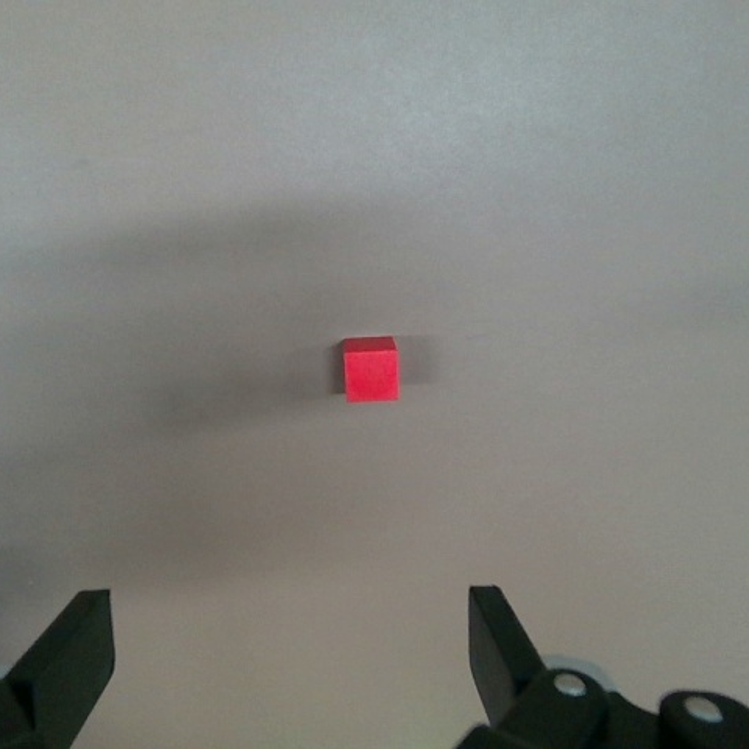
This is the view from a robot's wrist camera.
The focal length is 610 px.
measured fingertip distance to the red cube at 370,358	24.9 centimetres
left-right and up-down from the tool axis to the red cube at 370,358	3.9 centimetres right, 4.4 centimetres up
